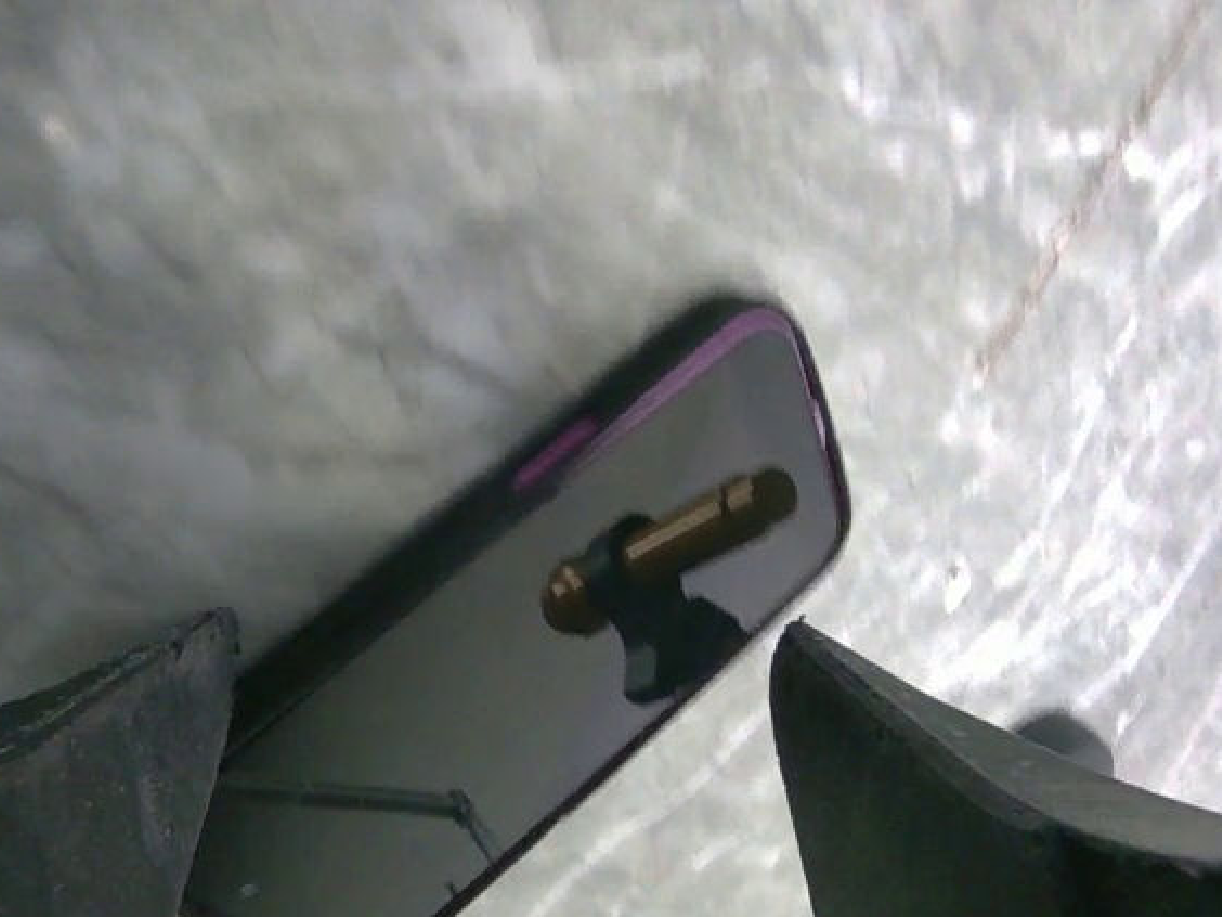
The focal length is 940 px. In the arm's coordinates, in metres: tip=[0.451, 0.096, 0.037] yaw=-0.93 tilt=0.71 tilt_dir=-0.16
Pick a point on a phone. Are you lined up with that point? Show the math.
Phone: at (447, 709)
Spot straight below the gripper: (453, 595)
Gap right in the image ≈ -0.002 m
Gap up in the image ≈ -0.024 m
Image right, in the arm's axes = (cos(yaw), sin(yaw)) = (cos(-0.93), sin(-0.93)) = (0.598, -0.802)
Image up, in the arm's axes = (-sin(yaw), cos(yaw)) = (0.802, 0.598)
Move = gap right · image right + gap up · image up = -0.002 · (0.598, -0.802) + (-0.024) · (0.802, 0.598) = (-0.020, -0.013) m
Goal = tip + move = (0.451, 0.096) + (-0.020, -0.013) = (0.431, 0.083) m
Length of the move = √((-0.020)² + (-0.013)²) = 0.024 m
Lined up (within 0.02 m)? 0.024 ≥ 0.02, so no
